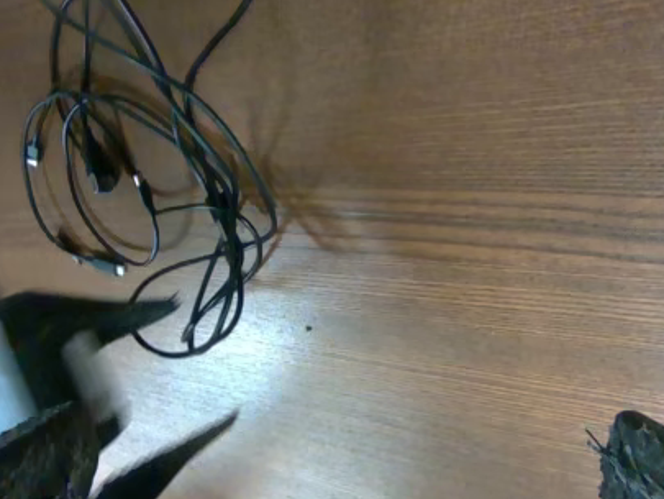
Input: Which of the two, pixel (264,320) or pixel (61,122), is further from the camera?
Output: Pixel (61,122) is the more distant one.
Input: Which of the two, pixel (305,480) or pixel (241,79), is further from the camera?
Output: Pixel (305,480) is the more distant one.
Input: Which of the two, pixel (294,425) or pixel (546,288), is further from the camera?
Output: Pixel (294,425) is the more distant one.
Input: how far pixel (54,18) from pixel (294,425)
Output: I get 33.5 centimetres.
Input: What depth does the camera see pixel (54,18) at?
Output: Pixel (54,18) sits about 38.4 centimetres away.
